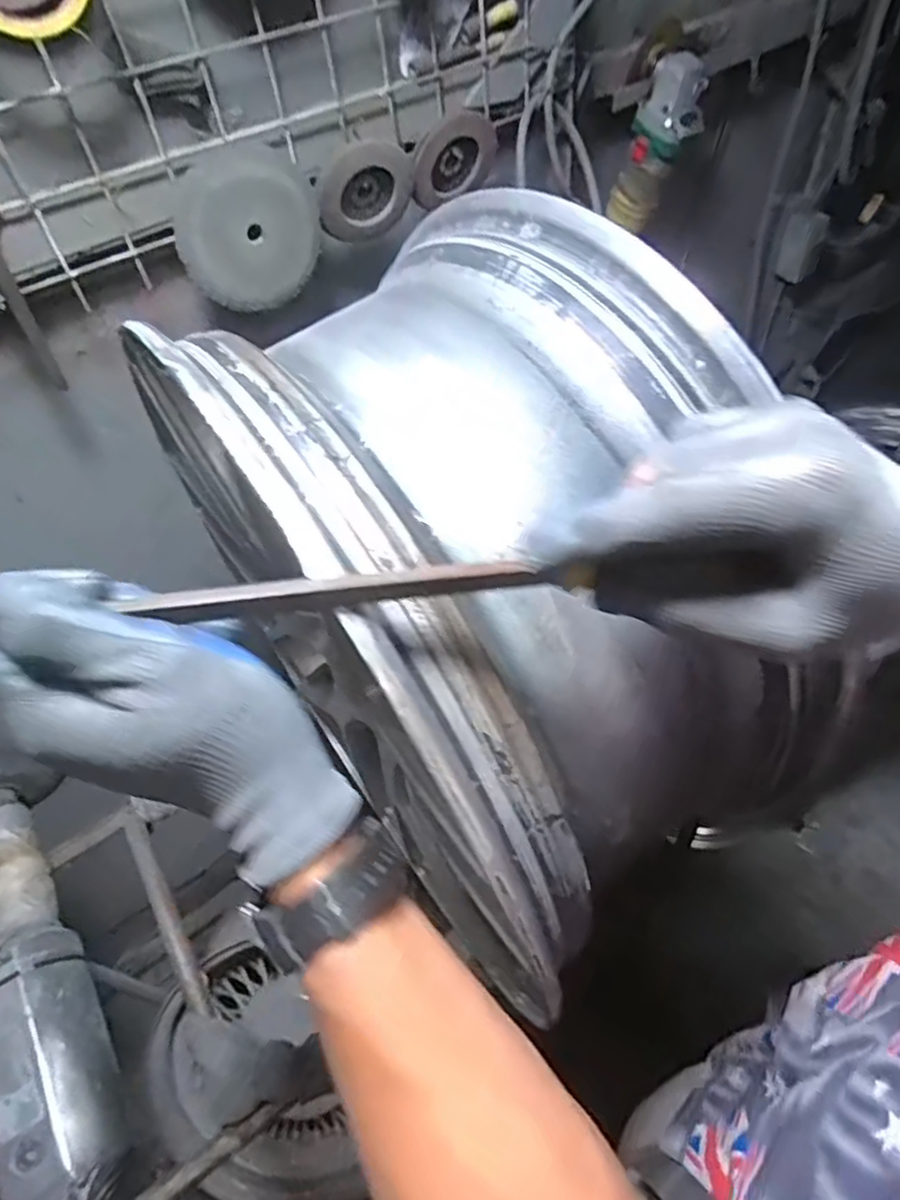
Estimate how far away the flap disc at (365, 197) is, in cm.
62.8
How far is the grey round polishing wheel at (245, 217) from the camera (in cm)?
59.0
